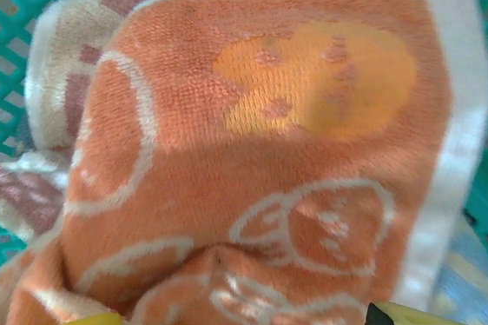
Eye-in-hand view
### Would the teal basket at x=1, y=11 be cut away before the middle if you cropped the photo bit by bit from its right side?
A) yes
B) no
B) no

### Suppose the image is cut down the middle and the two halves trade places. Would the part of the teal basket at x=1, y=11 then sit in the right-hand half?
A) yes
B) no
A) yes

